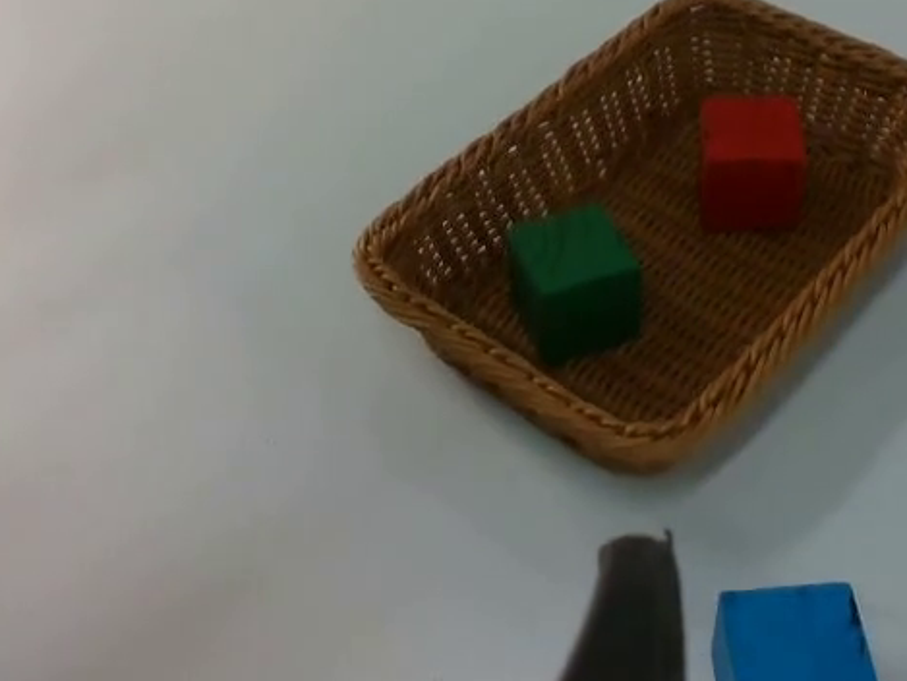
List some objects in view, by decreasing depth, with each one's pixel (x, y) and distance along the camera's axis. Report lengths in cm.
1. red cube: [753, 148], 58.1 cm
2. green cube: [577, 285], 52.4 cm

